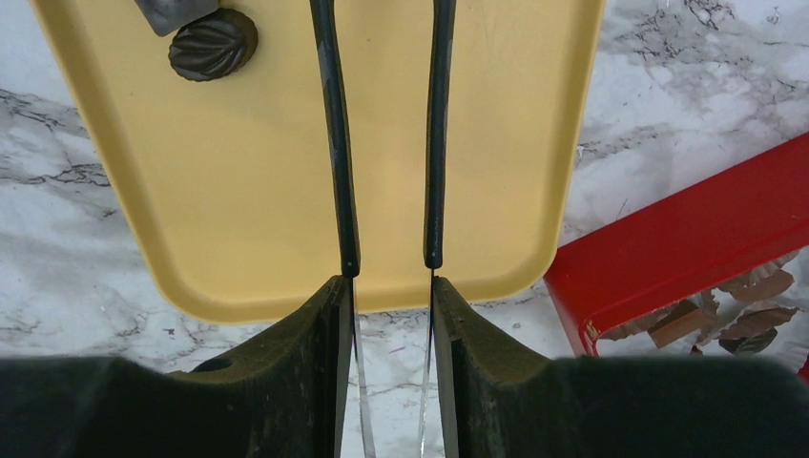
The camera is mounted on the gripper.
> Would shoving the marble rightward bring it closer to the middle of the picture?
No
> If the two vertical halves of the frame changed places, would the marble be found to the right of the centre line?
No
